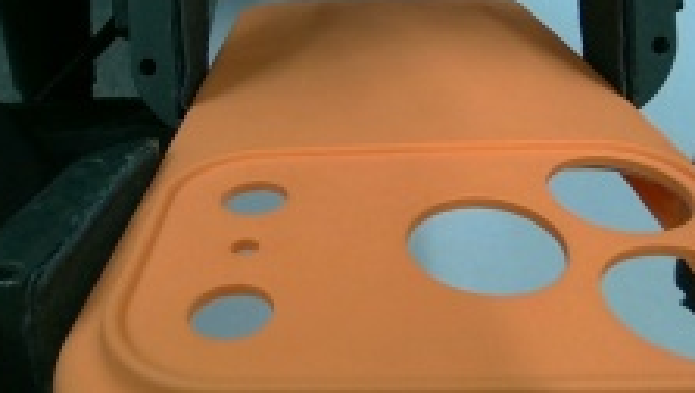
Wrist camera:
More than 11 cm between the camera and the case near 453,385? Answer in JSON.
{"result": false}
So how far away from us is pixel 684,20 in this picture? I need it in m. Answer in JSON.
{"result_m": 0.307}
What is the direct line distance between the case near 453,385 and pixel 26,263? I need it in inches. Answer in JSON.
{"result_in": 1.6}
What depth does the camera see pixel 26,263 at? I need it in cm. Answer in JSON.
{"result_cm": 6.4}
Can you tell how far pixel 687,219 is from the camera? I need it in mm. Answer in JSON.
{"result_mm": 78}
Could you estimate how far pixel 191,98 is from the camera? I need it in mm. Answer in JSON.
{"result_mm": 120}
